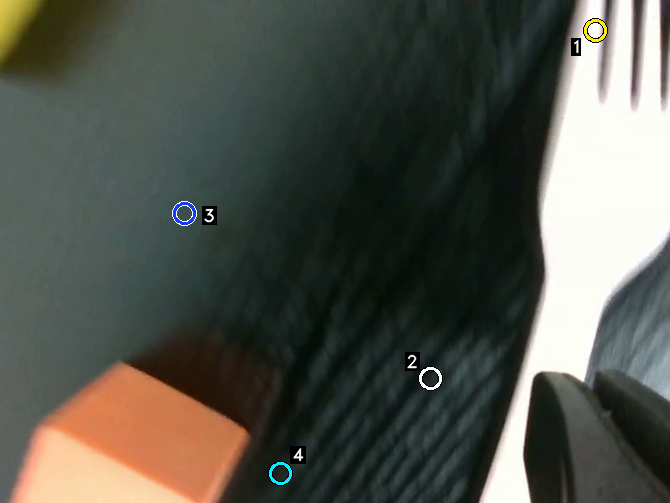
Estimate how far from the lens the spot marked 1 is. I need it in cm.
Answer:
~14.7 centimeters
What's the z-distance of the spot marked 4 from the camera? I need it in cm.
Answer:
~17.5 centimeters
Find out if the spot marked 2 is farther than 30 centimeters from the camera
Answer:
No
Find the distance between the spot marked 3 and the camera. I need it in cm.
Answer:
~17.0 centimeters
